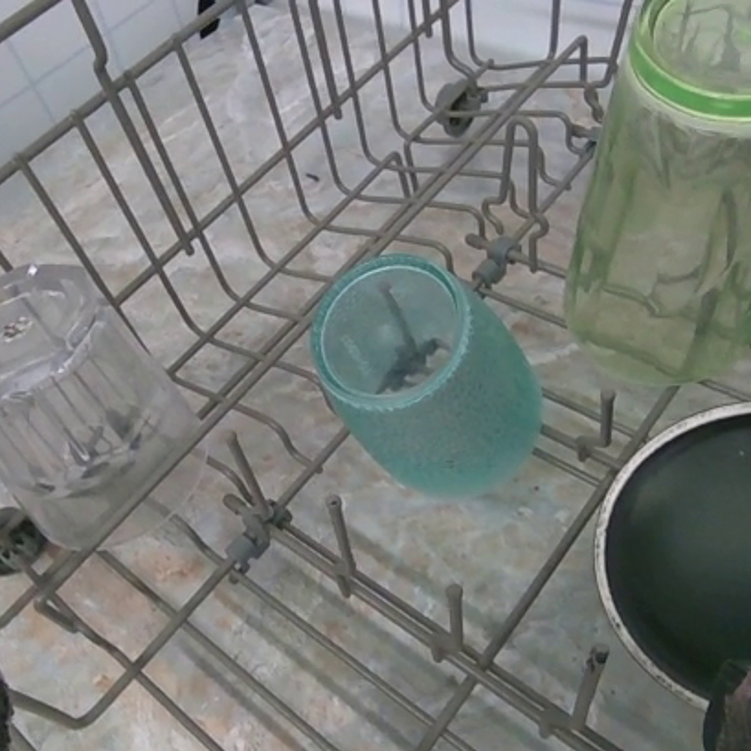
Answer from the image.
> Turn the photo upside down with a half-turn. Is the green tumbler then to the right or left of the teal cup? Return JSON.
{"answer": "left"}
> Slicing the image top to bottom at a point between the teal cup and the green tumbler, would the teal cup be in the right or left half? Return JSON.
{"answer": "left"}
